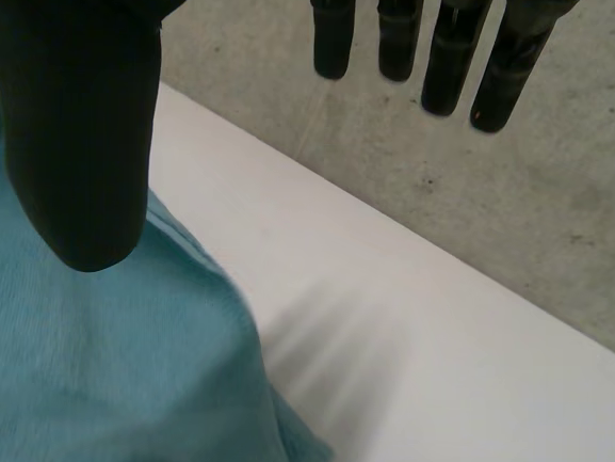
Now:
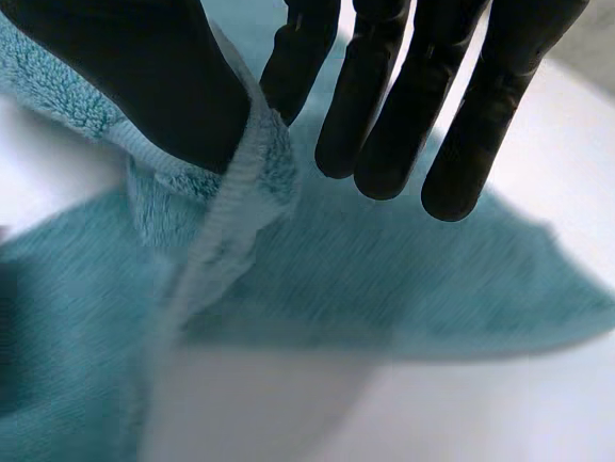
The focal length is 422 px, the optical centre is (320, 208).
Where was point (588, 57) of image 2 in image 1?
[423, 217]
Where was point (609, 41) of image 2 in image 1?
[436, 204]
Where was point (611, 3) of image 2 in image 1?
[430, 174]
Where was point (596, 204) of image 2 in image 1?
[454, 374]
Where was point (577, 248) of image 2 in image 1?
[444, 435]
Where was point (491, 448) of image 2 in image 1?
out of view
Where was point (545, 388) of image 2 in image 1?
out of view
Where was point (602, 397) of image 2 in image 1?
out of view
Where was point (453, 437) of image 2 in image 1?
out of view
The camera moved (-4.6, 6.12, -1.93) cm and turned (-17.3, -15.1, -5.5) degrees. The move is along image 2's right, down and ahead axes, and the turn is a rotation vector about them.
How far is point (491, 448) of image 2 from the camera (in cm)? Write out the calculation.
In image 1: out of view, so can't triangulate
Depth: about 26.3 cm
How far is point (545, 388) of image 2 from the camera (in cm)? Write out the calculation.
In image 1: out of view, so can't triangulate
Depth: about 29.3 cm
